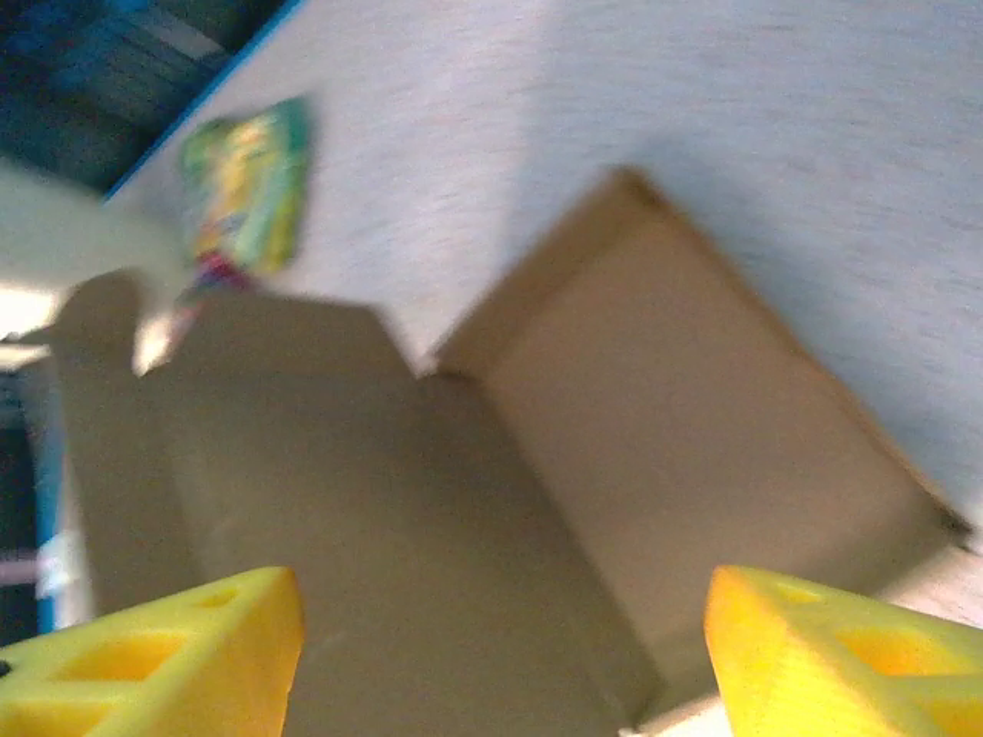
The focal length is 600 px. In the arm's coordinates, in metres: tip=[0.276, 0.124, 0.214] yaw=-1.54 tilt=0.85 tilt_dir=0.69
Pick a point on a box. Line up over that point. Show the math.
Box: pixel (503, 525)
Where the gripper would land: (770, 522)
Offset right in the image ~ -0.109 m
Offset up in the image ~ -0.003 m
Image right, in the arm's axes = (cos(yaw), sin(yaw)) = (cos(-1.54), sin(-1.54)) = (0.031, -1.000)
Image up, in the arm's axes = (-sin(yaw), cos(yaw)) = (1.000, 0.031)
Move = offset right * image right + offset up * image up = -0.109 * (0.031, -1.000) + (-0.003) * (1.000, 0.031) = (-0.006, 0.109) m
Goal = tip + move = (0.276, 0.124) + (-0.006, 0.109) = (0.270, 0.233) m
Length of the move = sqrt((-0.006)**2 + 0.109**2) = 0.109 m
Lined up before moving (within 0.02 m)? 0.109 >= 0.02, so no
